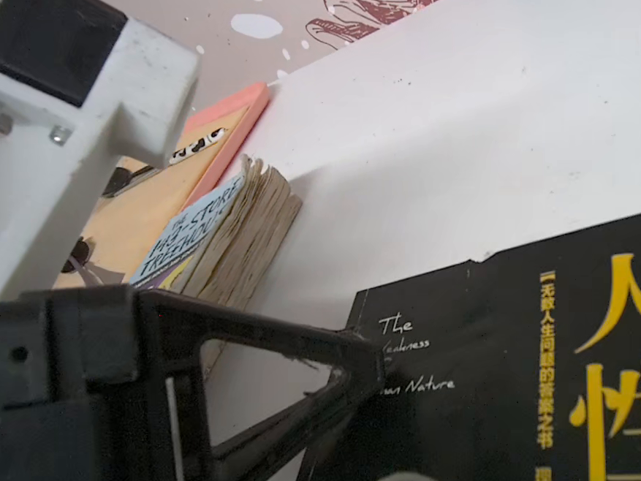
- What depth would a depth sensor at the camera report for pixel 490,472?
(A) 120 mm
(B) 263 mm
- A
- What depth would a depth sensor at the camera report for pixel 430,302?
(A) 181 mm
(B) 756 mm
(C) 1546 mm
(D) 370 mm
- A
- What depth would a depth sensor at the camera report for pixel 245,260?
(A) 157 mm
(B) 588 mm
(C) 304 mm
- C
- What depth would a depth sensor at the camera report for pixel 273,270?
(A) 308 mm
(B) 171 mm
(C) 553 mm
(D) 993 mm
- A
